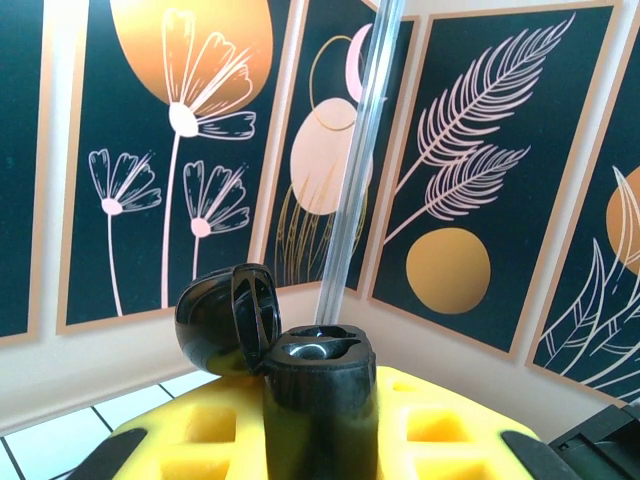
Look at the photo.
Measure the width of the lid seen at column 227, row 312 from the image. About 2.4 cm, judging by the image.
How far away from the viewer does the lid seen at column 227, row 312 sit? 7.5 cm from the camera.
